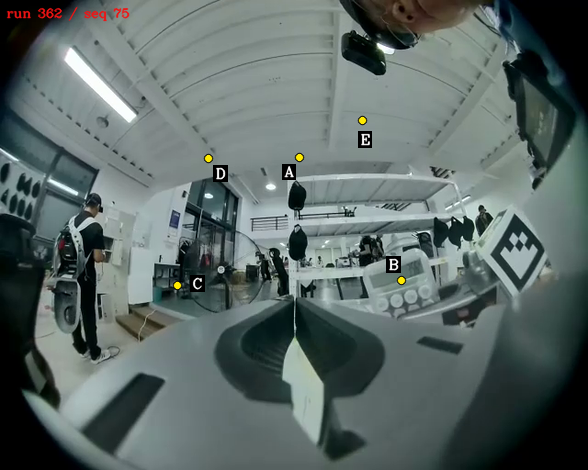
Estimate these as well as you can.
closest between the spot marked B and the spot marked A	The spot marked B
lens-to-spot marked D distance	186 cm
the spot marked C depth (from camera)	279 cm
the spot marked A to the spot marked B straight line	219 cm
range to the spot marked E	148 cm
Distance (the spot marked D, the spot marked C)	313 cm
